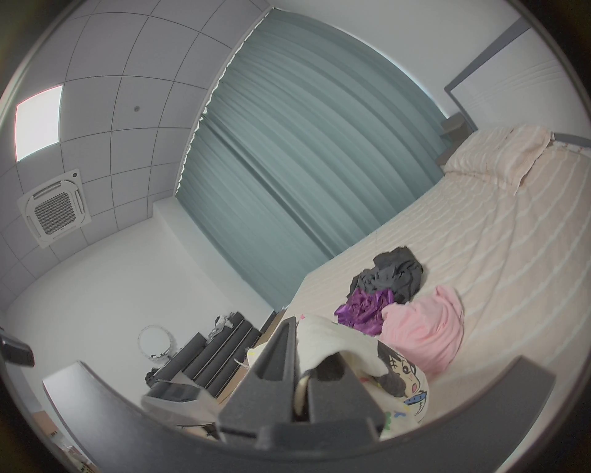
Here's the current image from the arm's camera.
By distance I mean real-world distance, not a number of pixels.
I'd like to know the distance between pixel x=412, y=327 and pixel x=306, y=240.
1.5 meters
pixel x=286, y=292 further from lens than pixel x=306, y=240
Return a boolean.
true
What distance separates pixel x=269, y=275 from pixel x=213, y=183?
1.6 meters
What is the depth value of pixel x=412, y=327?
0.3 meters
Taking pixel x=355, y=165 as the reference, how far behind it is pixel x=213, y=183 in depth?
0.7 meters
For this image, determine the depth of pixel x=269, y=275.
2.3 meters
How far is pixel x=216, y=259 from me, looking through this camera?
2.5 meters
